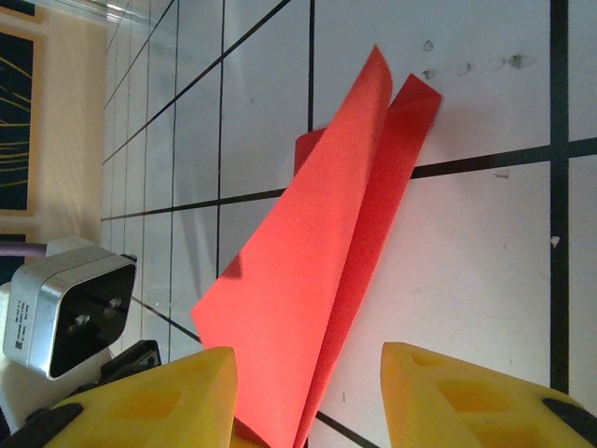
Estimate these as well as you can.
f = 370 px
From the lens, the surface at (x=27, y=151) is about 65 cm away.
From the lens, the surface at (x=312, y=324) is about 13 cm away.
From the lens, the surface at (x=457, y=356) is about 11 cm away.
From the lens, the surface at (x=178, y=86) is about 33 cm away.
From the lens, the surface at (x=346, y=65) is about 15 cm away.
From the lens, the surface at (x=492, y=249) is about 10 cm away.
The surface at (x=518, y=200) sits 10 cm from the camera.
